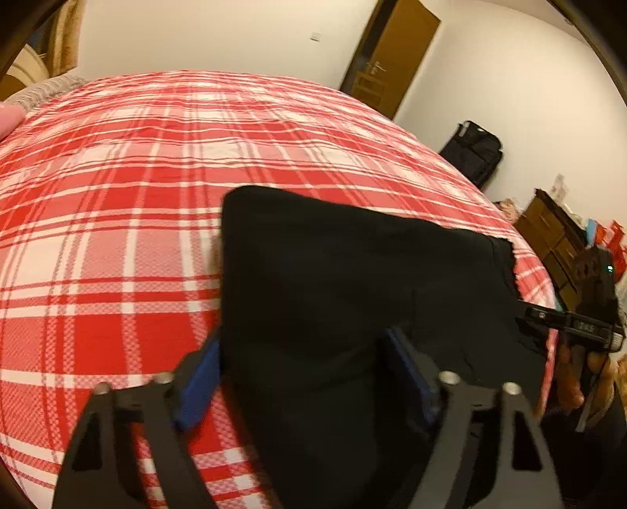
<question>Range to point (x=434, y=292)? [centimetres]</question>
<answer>13.4 cm</answer>
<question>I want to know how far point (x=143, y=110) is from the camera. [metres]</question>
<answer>0.273 m</answer>
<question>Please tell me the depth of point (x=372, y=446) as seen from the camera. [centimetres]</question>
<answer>7.5 cm</answer>
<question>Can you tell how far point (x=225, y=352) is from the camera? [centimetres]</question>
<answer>9.5 cm</answer>
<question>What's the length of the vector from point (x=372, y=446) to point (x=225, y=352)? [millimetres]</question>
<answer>75 mm</answer>
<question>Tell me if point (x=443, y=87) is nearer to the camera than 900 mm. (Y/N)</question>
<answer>N</answer>
